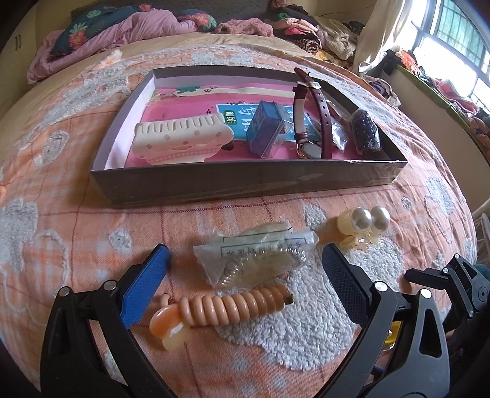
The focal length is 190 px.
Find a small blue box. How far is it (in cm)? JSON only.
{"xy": [271, 123], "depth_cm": 14.1}
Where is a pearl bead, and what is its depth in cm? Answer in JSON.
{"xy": [382, 219], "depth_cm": 12.1}
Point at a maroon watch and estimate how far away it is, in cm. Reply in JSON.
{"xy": [308, 149], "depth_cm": 17.4}
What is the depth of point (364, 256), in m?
0.132
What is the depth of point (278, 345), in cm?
8.7
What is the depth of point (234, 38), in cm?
77.8
